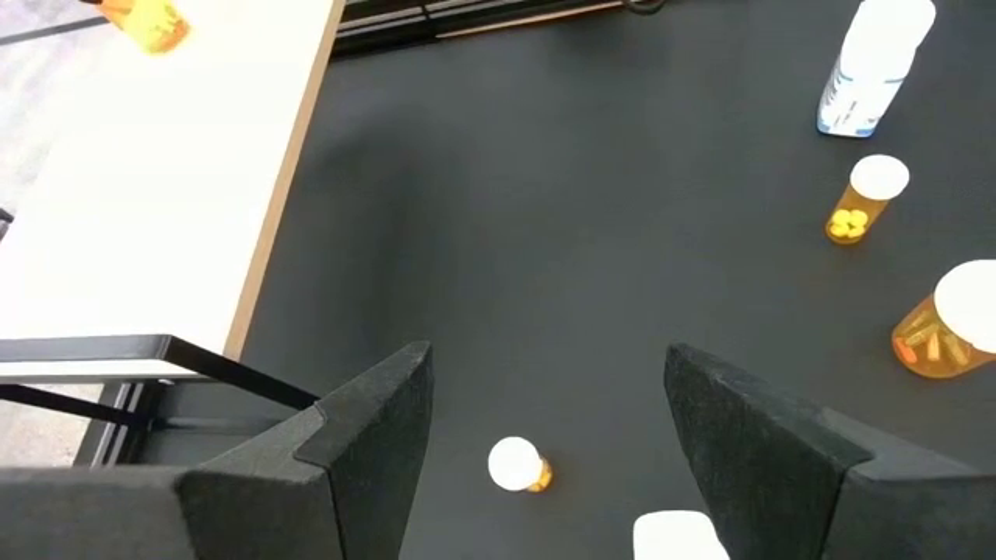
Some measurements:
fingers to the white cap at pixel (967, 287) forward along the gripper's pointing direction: 0.133 meters.
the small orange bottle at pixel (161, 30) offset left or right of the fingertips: Left: 0.252 meters.
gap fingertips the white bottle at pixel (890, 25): 0.341 meters.
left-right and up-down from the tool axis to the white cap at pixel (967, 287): Right: 0.216 meters and down: 0.028 meters.
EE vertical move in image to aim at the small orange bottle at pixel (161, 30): Up.
